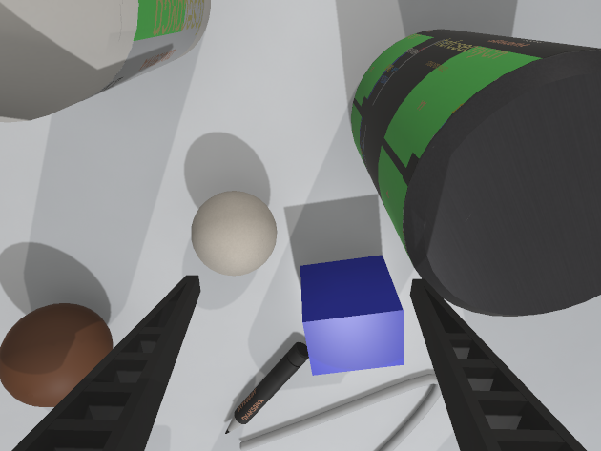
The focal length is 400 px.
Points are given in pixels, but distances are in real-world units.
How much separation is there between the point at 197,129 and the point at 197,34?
4.5cm

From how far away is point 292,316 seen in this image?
256 millimetres

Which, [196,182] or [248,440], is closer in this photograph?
[196,182]

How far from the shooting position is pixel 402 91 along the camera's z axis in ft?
0.420

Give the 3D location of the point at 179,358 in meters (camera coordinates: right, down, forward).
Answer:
(-0.083, 0.091, 0.271)

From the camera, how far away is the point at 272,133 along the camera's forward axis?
19.9 cm

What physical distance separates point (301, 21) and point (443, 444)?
32.9 centimetres

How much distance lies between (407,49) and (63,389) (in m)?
0.233

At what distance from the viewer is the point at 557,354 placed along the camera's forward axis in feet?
0.911

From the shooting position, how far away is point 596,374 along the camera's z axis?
11.35 inches

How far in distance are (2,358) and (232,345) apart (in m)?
0.126

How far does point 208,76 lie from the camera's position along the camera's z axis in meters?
0.185

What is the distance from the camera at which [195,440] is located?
315mm

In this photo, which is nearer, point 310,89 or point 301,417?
point 310,89

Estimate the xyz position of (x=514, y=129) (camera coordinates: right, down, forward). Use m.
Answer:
(0.048, -0.021, 0.089)

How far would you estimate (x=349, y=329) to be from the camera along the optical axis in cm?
19.7

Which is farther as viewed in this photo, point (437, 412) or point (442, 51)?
point (437, 412)
